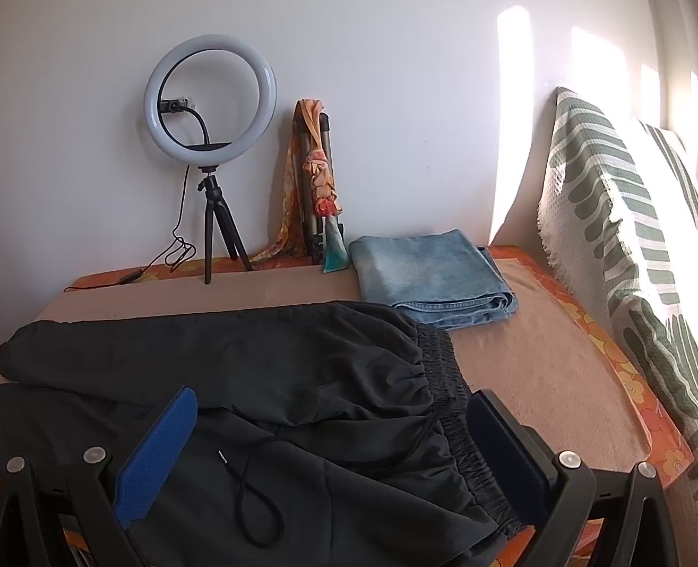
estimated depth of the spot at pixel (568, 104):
52.9 cm
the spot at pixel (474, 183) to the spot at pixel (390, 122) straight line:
23.8 cm
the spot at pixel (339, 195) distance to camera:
65.8 cm
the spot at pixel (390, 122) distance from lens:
59.6 cm
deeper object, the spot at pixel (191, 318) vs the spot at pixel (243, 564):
The spot at pixel (191, 318)
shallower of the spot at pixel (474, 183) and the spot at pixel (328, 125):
The spot at pixel (328, 125)
